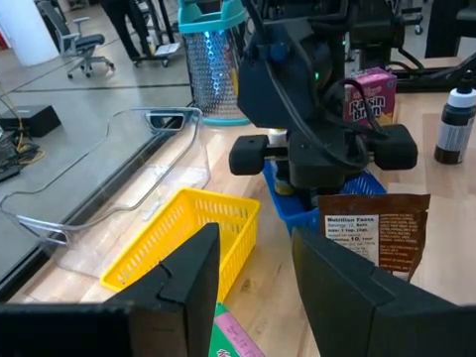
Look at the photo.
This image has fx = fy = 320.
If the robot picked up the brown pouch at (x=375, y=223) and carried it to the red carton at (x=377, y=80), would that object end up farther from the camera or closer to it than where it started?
farther
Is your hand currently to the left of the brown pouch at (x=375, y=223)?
Yes
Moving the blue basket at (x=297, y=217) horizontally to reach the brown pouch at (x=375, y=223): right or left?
right
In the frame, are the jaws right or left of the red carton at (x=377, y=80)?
left
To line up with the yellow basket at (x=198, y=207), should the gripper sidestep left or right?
left
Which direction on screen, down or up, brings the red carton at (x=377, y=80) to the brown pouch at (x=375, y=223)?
down
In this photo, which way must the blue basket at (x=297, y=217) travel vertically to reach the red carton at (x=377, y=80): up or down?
up
